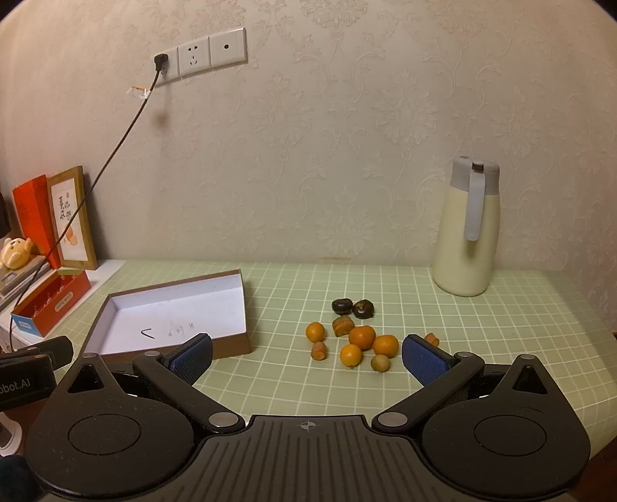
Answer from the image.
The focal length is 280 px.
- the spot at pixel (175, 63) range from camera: 511 millimeters
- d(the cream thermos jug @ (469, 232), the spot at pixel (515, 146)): 293 millimeters
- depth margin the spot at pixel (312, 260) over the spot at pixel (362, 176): 120 millimeters
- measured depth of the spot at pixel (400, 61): 459 millimeters
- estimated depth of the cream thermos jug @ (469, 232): 431 millimeters
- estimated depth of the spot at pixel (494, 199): 439 millimeters
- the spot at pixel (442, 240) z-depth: 533 millimeters
